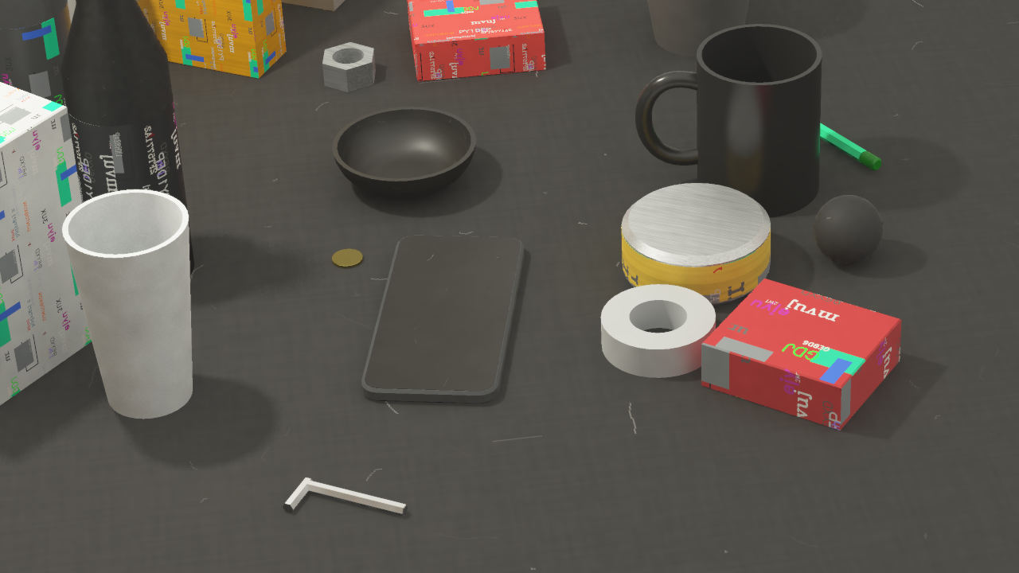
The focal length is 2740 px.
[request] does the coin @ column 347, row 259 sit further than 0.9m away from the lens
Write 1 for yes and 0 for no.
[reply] 1
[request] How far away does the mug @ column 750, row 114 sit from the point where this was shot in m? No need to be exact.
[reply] 1.6m
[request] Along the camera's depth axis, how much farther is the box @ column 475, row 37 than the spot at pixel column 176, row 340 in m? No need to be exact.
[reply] 0.3m
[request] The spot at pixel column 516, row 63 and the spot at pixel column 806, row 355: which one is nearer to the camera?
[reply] the spot at pixel column 806, row 355
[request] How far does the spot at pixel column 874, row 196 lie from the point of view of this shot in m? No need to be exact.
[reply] 1.6m
